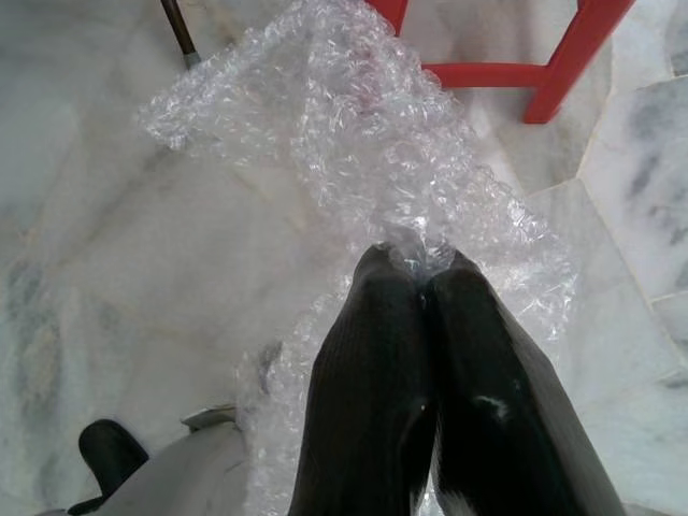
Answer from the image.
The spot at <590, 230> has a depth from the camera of 69 cm.
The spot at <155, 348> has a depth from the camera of 66 cm.
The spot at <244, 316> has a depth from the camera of 66 cm.
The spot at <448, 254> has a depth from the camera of 9 cm.
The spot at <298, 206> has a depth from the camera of 67 cm.
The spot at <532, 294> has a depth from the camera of 13 cm.
